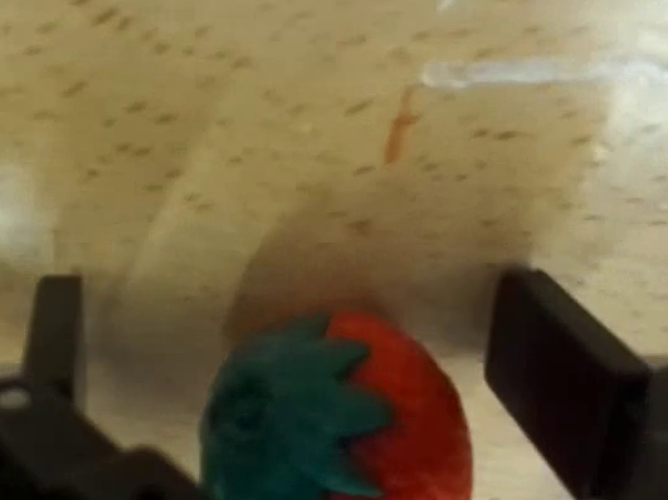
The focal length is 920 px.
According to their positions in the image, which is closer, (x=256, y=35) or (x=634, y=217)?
(x=256, y=35)

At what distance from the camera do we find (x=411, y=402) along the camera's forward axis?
135mm

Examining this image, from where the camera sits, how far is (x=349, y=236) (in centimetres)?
15.4

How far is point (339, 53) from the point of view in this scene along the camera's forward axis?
13.8 cm

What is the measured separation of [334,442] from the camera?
0.421 ft

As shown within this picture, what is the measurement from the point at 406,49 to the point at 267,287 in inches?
1.78

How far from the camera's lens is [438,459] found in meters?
0.133

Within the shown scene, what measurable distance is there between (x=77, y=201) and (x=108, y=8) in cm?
3.2

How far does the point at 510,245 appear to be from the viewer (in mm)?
159

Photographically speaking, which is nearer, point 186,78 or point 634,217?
point 186,78

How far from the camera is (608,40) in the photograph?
0.467 feet

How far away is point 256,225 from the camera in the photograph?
15.1cm

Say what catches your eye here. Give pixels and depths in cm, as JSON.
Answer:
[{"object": "strawberry", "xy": [337, 426], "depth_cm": 13.0}]

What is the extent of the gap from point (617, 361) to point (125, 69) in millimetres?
79

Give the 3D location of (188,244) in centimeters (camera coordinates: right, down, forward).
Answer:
(-2.4, -0.1, 15.1)

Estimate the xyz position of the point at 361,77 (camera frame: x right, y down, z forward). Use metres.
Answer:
(0.004, -0.025, 0.140)

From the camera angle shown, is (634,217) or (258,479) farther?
(634,217)

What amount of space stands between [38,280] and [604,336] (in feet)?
0.281
